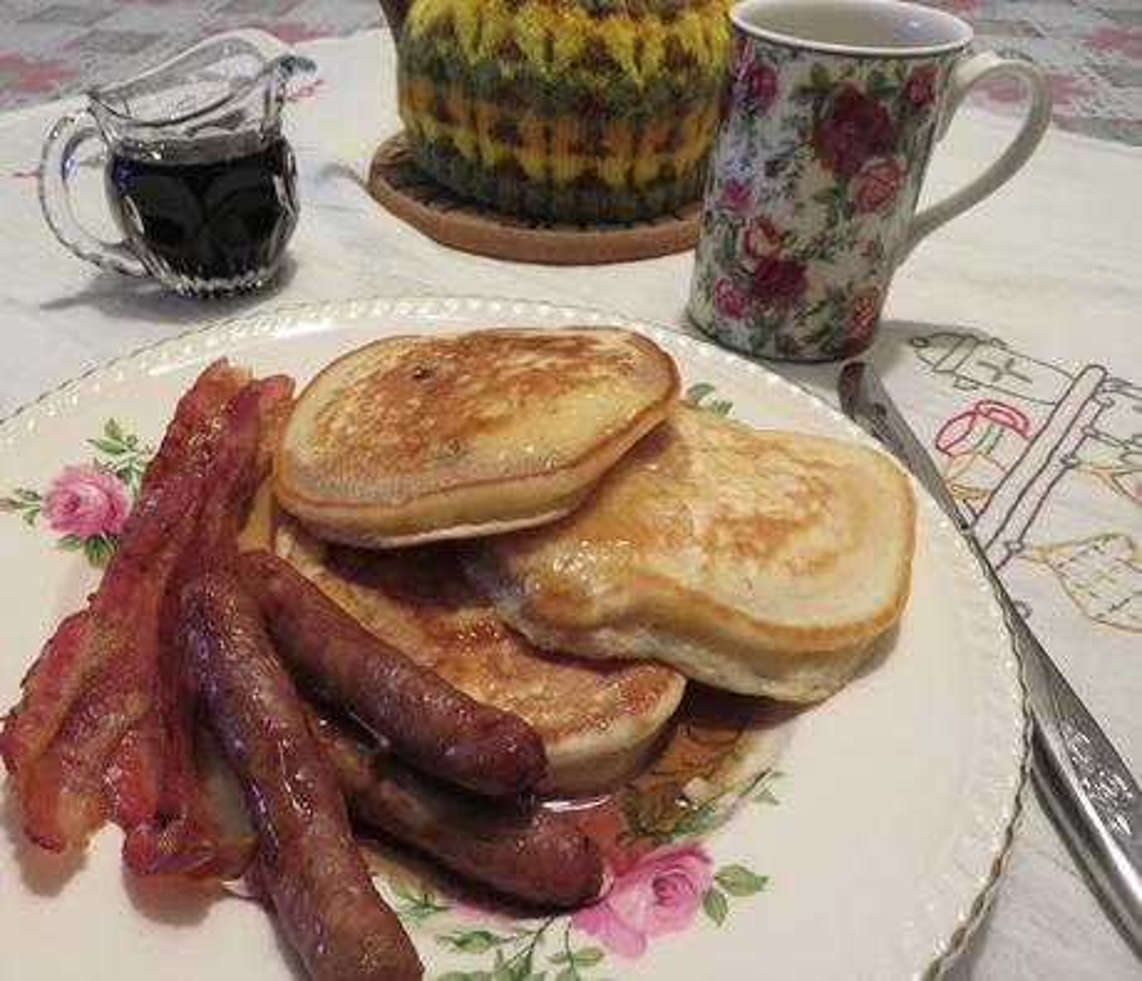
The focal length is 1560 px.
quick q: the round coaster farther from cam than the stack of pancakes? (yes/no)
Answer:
yes
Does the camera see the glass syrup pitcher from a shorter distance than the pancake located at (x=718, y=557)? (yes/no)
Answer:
no
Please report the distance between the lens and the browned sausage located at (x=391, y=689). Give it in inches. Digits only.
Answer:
12.6
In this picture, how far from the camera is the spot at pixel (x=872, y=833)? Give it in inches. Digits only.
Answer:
12.5
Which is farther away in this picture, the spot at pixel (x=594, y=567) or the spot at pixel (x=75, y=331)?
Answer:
spot at pixel (x=75, y=331)
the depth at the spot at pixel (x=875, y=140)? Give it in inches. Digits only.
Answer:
17.8
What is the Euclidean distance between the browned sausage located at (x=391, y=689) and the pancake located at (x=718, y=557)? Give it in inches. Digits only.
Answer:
3.2
